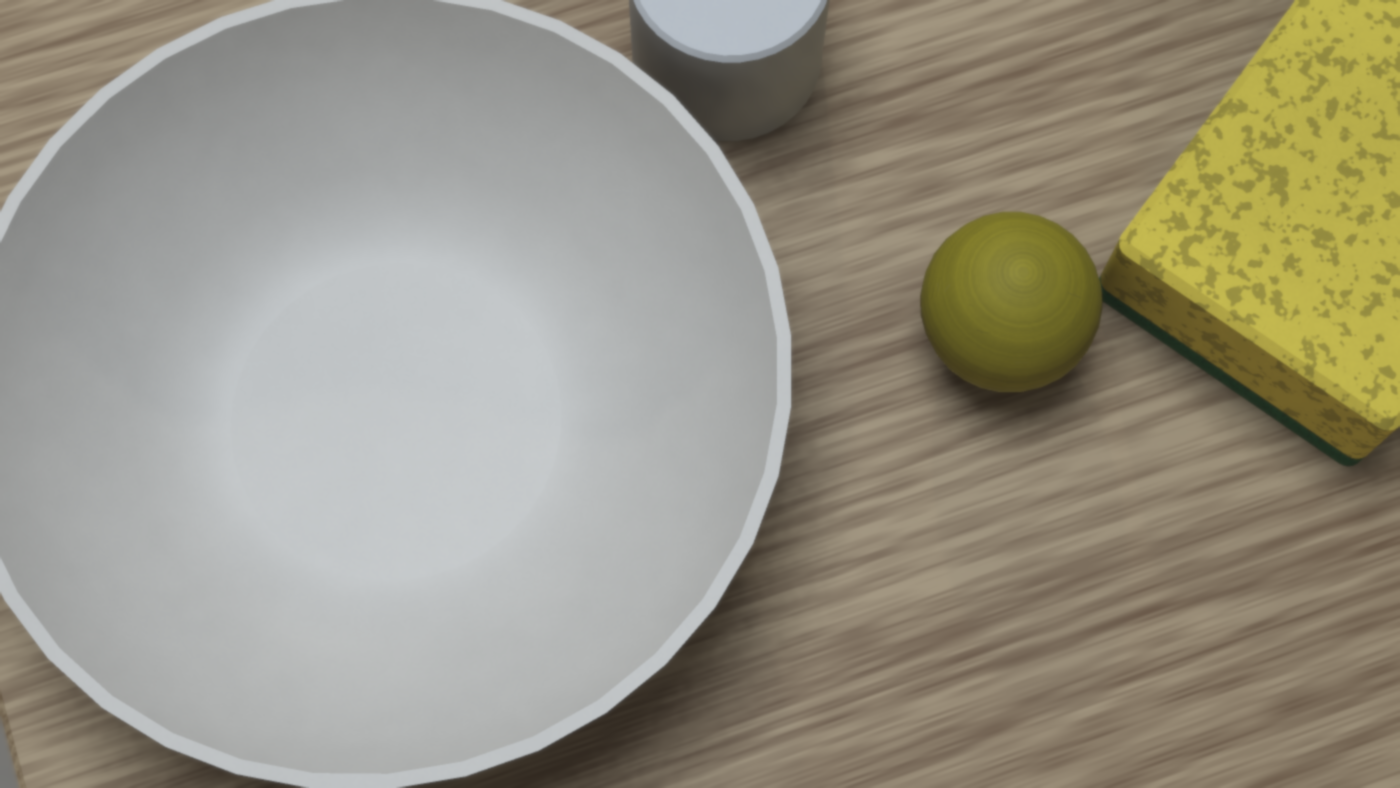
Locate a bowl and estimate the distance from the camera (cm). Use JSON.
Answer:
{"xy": [380, 388], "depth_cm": 51.4}

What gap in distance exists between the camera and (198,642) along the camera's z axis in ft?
1.587

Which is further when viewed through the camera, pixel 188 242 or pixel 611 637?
pixel 188 242

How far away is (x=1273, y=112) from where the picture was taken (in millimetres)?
503

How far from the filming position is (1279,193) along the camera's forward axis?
19.57 inches

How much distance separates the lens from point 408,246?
0.524 meters

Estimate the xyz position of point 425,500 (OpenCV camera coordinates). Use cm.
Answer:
(-6.2, 2.4, 50.7)

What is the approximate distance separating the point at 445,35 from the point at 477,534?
0.111m

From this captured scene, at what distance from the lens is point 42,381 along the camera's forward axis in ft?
1.611

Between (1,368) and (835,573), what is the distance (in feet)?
0.612

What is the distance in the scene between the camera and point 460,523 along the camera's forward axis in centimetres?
50.5

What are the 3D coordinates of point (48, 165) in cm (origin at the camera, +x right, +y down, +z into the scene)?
(-14.0, -4.9, 48.7)

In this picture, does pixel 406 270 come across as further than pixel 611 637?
Yes

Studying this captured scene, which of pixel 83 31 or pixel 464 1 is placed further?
pixel 83 31

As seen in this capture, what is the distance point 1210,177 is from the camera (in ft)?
1.634

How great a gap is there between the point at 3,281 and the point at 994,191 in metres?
0.225

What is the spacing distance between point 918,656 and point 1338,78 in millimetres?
159

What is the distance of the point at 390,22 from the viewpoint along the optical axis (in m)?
0.503
